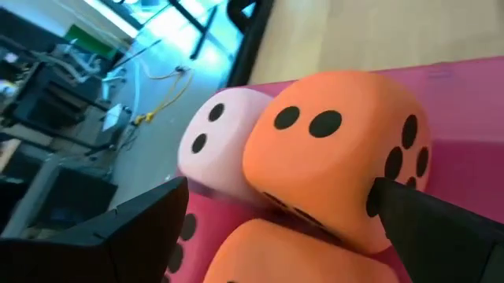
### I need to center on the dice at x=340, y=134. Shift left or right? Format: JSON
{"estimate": "right"}

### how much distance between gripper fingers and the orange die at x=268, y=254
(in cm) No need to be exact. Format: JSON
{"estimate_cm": 3}

